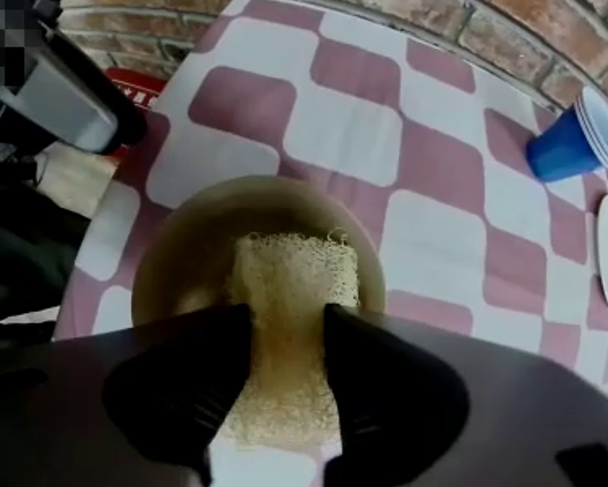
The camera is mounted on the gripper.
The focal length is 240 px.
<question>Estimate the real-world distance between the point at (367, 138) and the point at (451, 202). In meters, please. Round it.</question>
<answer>That's roughly 0.09 meters.</answer>
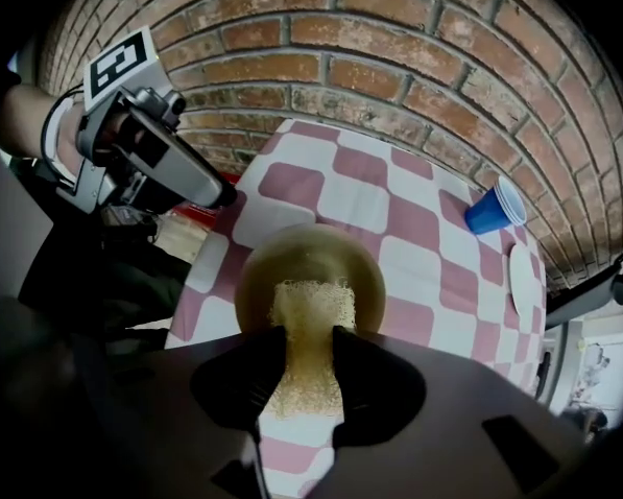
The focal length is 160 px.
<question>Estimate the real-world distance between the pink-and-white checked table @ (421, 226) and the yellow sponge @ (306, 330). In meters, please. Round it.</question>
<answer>That's roughly 0.20 meters.</answer>
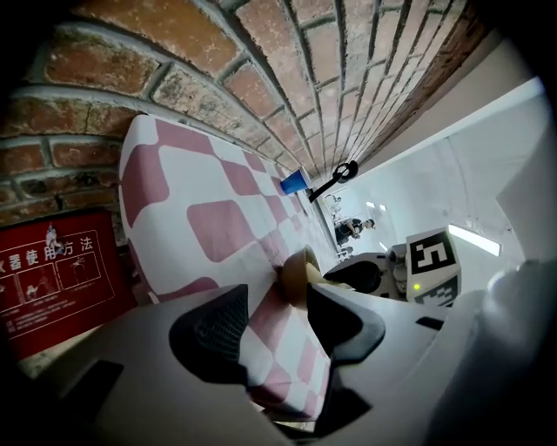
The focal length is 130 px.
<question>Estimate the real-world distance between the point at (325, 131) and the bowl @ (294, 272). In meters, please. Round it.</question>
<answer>That's roughly 0.42 meters.</answer>
